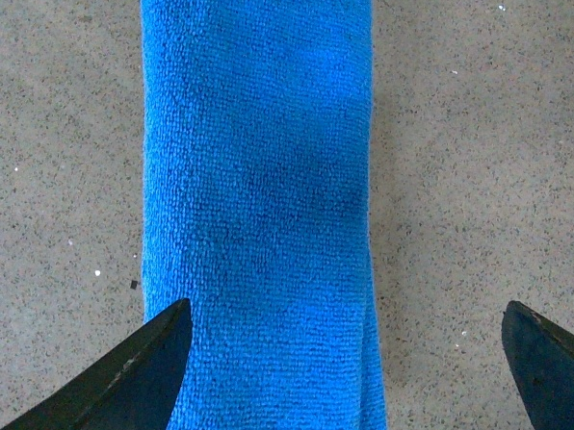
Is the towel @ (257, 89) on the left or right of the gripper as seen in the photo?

left

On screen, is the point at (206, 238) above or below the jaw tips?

above

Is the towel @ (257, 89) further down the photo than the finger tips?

no

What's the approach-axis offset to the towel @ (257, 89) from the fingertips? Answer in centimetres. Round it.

9

